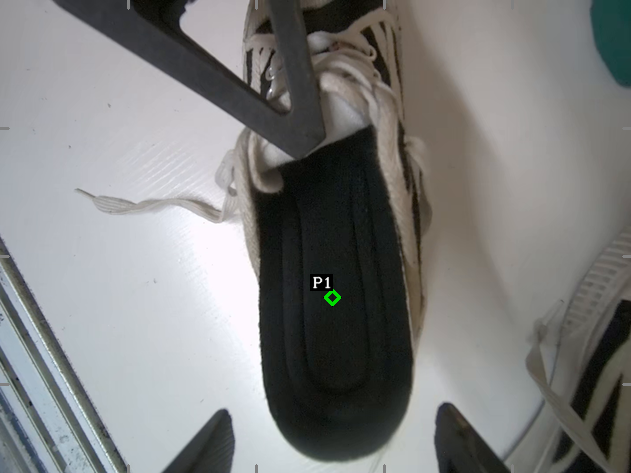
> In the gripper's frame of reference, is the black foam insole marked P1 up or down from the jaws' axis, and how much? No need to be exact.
Up 2 cm
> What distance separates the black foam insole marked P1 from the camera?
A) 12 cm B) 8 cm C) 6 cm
A
